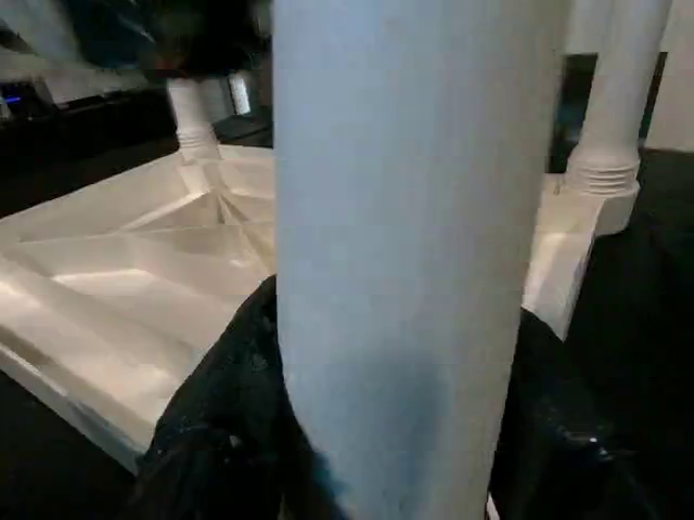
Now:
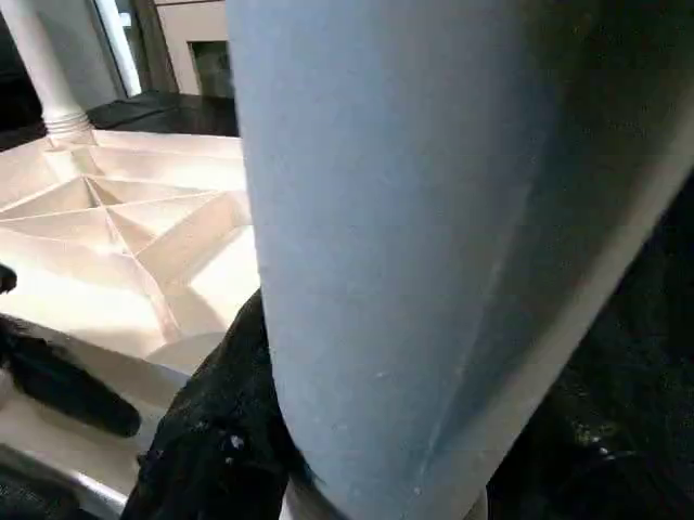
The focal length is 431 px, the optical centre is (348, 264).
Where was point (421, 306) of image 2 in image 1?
out of view
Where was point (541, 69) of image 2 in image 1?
out of view
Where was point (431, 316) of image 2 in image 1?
out of view
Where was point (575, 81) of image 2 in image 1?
out of view
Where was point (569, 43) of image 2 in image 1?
out of view
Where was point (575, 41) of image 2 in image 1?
out of view
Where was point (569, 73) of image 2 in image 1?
out of view
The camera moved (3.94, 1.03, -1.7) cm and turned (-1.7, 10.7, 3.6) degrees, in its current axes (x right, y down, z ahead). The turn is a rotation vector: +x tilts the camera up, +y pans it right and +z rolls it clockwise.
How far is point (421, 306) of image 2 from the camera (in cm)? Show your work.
In image 1: out of view, so can't triangulate
Estimated depth ≈ 4.9 cm
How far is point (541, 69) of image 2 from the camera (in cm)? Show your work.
In image 1: out of view, so can't triangulate
Estimated depth ≈ 3.4 cm
